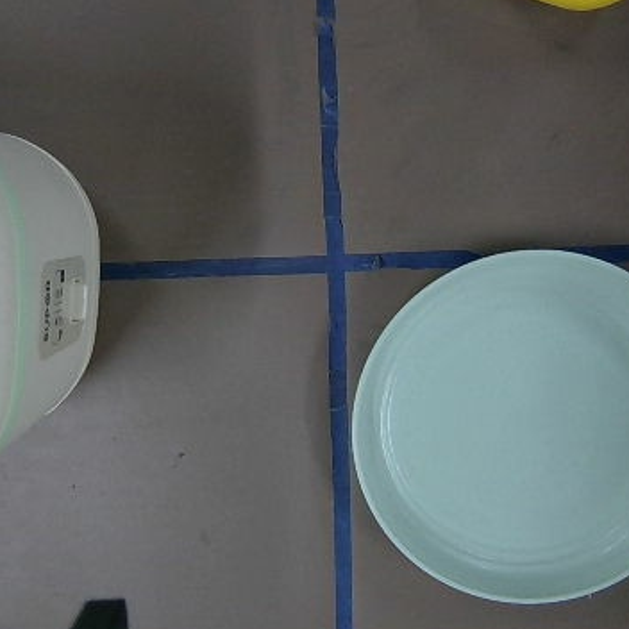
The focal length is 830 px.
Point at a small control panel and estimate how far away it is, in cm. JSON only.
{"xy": [61, 306], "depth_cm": 38.1}
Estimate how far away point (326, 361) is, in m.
0.483
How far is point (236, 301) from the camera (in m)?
0.480
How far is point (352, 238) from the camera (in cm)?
47.4
